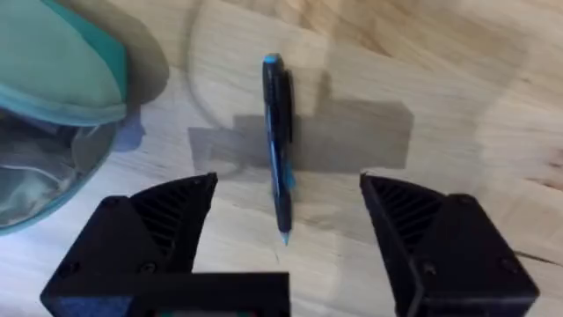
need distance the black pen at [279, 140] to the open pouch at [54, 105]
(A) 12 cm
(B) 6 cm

(A)

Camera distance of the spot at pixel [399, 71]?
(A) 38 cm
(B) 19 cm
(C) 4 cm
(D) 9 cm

(B)

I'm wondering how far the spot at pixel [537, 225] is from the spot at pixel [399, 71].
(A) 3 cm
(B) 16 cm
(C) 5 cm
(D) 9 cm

(B)

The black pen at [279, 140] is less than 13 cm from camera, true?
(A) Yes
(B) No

(B)

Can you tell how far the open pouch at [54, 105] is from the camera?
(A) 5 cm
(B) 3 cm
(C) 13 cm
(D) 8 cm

(C)

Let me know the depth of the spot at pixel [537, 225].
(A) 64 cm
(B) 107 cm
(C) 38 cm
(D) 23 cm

(D)

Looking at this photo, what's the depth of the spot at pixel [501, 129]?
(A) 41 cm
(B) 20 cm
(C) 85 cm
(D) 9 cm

(B)

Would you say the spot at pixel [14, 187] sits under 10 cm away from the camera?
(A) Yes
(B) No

(B)

